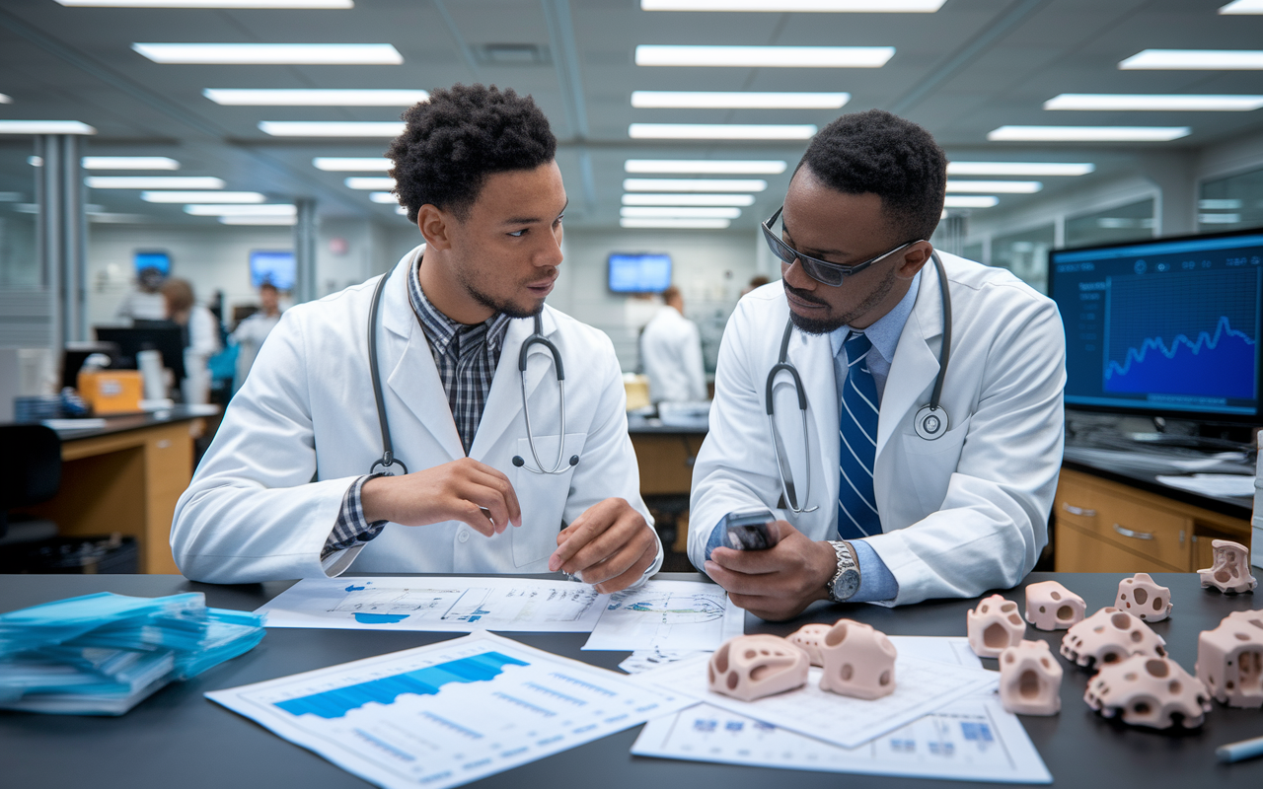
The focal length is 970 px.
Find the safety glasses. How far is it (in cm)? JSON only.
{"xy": [816, 262], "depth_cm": 109.3}
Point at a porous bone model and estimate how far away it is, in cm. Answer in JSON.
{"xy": [1149, 693], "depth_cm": 66.0}
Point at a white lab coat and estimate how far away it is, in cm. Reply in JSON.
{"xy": [341, 443], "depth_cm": 115.9}
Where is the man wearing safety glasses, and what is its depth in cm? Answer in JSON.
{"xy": [878, 397], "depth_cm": 118.2}
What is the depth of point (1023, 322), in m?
1.118
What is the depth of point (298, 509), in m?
0.983
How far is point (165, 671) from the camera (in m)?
0.719
